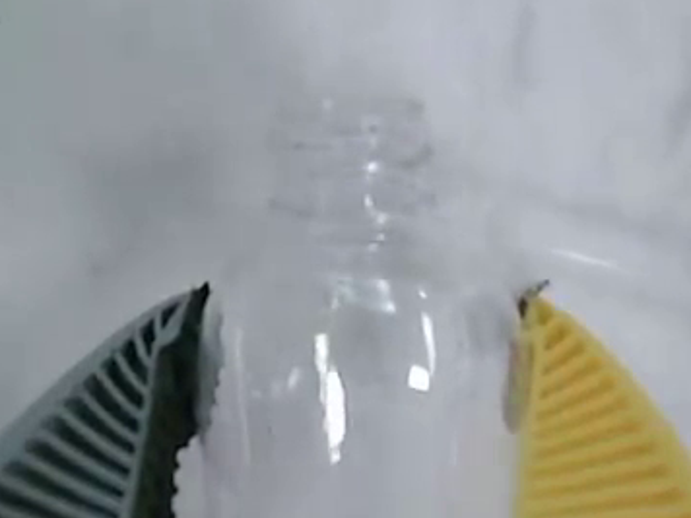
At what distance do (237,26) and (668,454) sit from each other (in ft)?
0.310

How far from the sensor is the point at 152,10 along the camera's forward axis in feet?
0.485

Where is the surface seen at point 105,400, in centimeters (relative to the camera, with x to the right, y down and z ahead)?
(-2.9, 1.7, 10.6)

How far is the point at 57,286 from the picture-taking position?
0.518ft

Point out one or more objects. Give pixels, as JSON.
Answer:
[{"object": "uncapped bottle", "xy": [356, 189]}]

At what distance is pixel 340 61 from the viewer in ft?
0.481

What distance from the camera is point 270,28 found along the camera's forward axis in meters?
0.147

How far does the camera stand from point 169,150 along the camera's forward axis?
0.498 ft

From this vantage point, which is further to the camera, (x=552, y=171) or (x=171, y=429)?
(x=552, y=171)

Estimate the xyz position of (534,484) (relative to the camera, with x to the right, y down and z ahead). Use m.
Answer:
(0.020, 0.024, 0.098)

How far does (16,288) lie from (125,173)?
0.030m

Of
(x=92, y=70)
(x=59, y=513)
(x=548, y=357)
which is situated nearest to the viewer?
(x=59, y=513)

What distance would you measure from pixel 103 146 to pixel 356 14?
5.0cm

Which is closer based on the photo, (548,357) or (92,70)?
(548,357)

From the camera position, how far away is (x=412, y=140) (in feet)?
0.474

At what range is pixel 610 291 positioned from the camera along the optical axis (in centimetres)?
15.2

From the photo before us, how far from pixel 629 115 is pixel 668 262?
26 millimetres

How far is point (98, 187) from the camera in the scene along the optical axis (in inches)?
6.06
